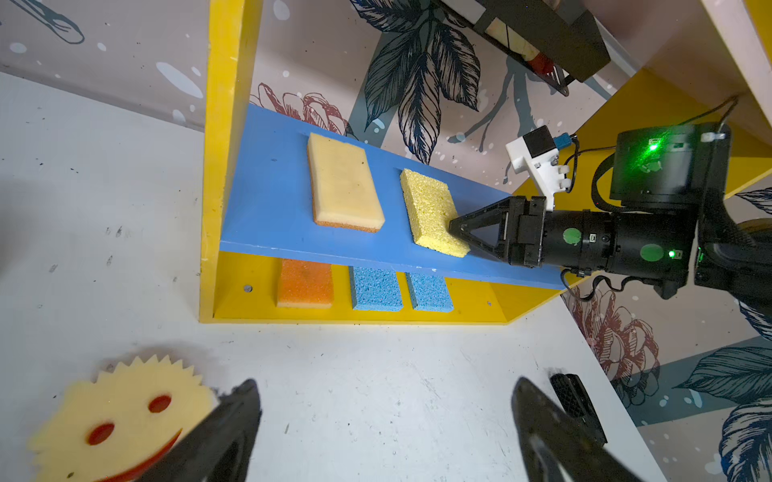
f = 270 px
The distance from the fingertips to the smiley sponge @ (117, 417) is 244 mm.
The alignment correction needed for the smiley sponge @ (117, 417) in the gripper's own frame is 201 mm left and 120 mm down.
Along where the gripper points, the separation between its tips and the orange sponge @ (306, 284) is 226 mm.
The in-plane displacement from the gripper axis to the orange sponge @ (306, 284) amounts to 97 mm left and 122 mm down.
